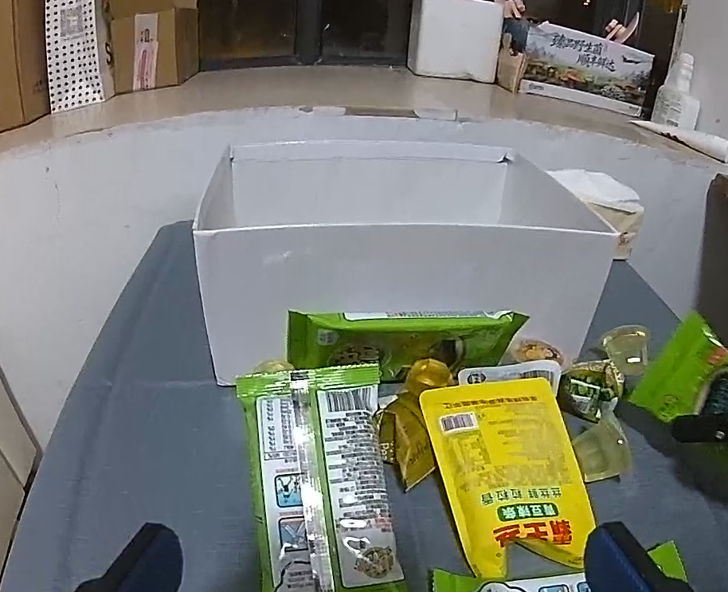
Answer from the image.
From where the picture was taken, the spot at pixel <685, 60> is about 73.3 cm away.
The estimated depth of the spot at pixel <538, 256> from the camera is 31.3 cm.
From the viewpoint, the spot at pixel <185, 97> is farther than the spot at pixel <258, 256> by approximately 38.7 cm.
